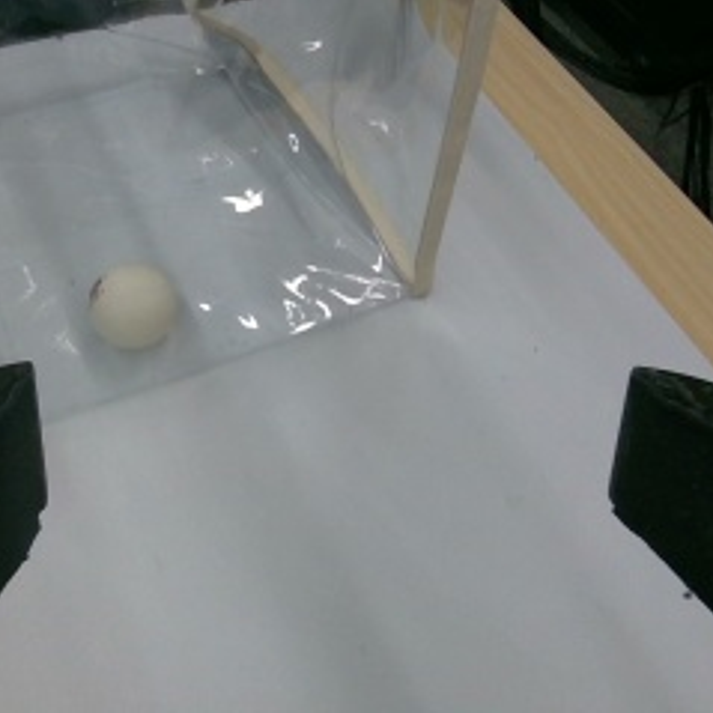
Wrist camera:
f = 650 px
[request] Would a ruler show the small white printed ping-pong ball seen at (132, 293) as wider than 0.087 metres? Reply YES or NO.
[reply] NO
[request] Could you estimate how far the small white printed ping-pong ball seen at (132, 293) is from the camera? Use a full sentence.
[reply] In camera coordinates, the small white printed ping-pong ball seen at (132, 293) has a depth of 11.5 inches.
